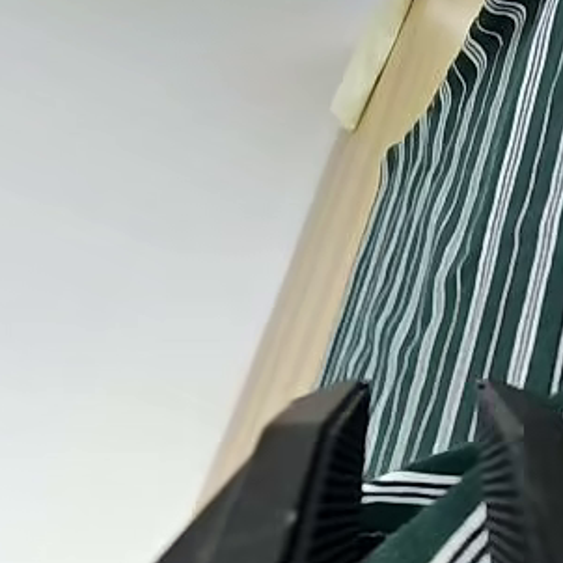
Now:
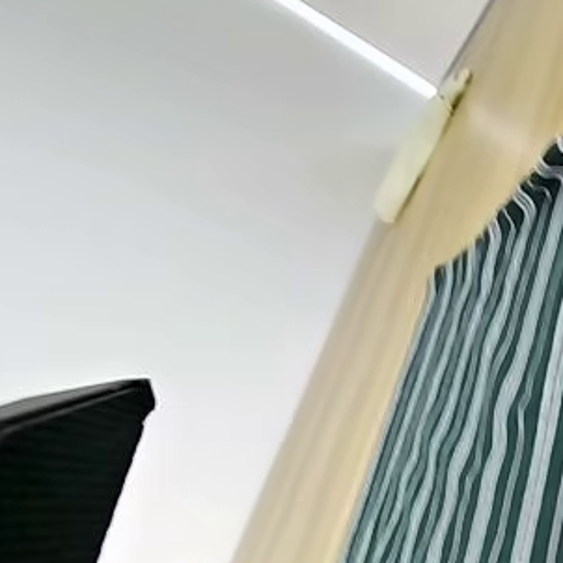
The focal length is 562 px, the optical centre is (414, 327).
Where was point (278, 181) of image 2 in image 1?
[228, 89]
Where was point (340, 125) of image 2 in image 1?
[293, 23]
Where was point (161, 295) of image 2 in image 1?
[105, 219]
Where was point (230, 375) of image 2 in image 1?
[190, 304]
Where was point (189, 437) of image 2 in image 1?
[151, 370]
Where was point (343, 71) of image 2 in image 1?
out of view
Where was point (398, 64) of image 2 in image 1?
out of view
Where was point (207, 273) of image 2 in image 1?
[156, 193]
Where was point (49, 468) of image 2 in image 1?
on the gripper
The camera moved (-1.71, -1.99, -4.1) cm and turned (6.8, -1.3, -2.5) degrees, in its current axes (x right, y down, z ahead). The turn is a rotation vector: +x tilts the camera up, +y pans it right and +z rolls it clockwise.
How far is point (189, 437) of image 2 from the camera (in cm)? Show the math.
Match in image 1: (151, 370)
Lens distortion: small
Corrected for the turn = (151, 370) rotated by (-6.8, 1.3, 2.5) degrees = (160, 426)
Parallax in x = 160 − 189 = -29 px
Pixels from centre = 160 − 414 = -254 px
Depth = (focal length × move right − pixels from centre × move ahead) / parallax = (562 × (-1.71) − (-254) × (-4.1)) / (-29) = (-961.02 − 1041.4) / (-29) = -2002.42 / (-29) = 69.0 cm
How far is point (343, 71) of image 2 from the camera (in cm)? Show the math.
Match in image 1: out of view, so can't triangulate
Estimated depth ≈ 92.2 cm
